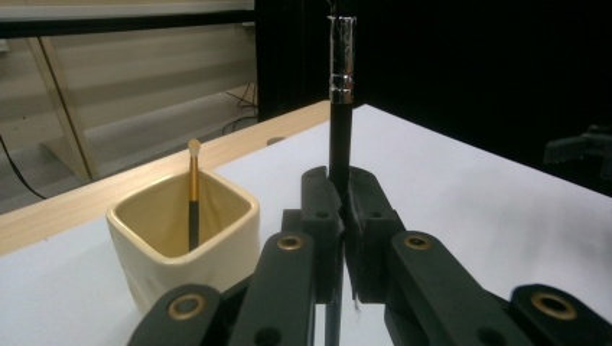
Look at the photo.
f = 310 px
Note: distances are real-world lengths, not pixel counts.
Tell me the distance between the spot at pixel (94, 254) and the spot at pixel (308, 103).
about 1.417 metres

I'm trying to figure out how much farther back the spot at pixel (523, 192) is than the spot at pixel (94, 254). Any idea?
about 0.165 metres

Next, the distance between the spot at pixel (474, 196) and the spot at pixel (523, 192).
about 0.087 metres

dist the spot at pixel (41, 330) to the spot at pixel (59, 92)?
about 1.255 metres

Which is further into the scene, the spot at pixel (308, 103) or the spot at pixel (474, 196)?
the spot at pixel (308, 103)

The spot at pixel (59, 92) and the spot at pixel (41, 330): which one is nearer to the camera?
the spot at pixel (41, 330)

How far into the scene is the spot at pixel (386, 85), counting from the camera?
about 1.242 metres

